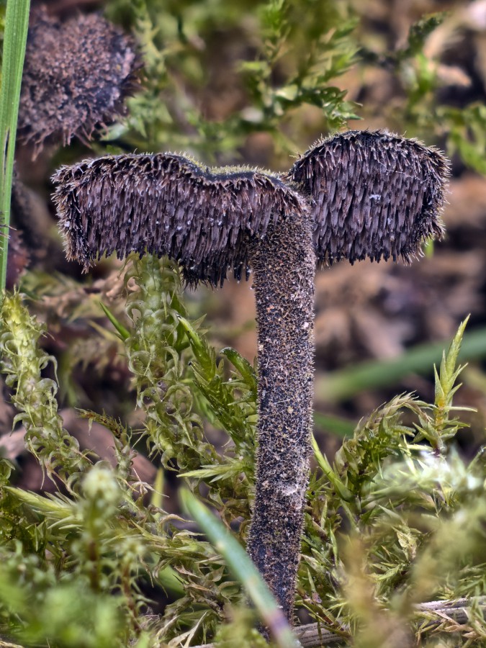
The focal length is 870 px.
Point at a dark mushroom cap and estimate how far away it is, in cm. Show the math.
Pixel: (169, 212)
Endpoints: (55, 201), (305, 209)
Size in pixels = sqrt((305 - 55)**2 + (209 - 201)**2) = 250 px
Real size ~ 1.7 cm
Distance = focal length * real size / size in pixels = 870 * 1.7 / 250 = 5.9 cm
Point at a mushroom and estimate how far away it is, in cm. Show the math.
Pixel: (280, 261)
Endpoints: (248, 171), (291, 621)
Size in pixels = sqrt((291 - 248)**2 + (621 - 171)**2) = 452 px
Real size ~ 3.1 cm
Distance = focal length * real size / size in pixels = 870 * 3.1 / 452 = 6.0 cm
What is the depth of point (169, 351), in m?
0.067
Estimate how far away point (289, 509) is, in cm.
6.1
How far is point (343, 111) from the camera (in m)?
0.075
